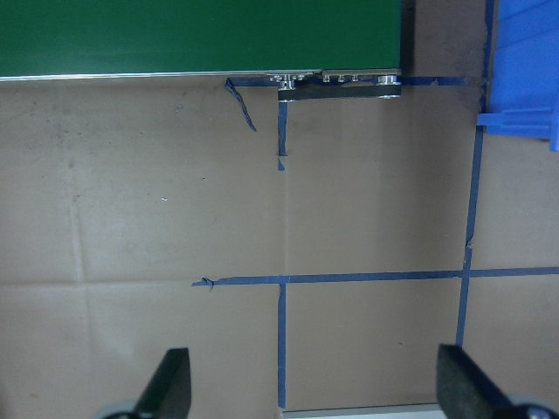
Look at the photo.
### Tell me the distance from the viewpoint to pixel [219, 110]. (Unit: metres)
0.470 metres

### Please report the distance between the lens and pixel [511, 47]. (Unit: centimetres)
43.8 centimetres

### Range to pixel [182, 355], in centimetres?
13.8 centimetres

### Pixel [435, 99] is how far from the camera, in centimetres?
48.2 centimetres

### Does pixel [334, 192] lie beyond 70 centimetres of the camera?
no

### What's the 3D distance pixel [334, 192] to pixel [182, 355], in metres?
0.380 metres

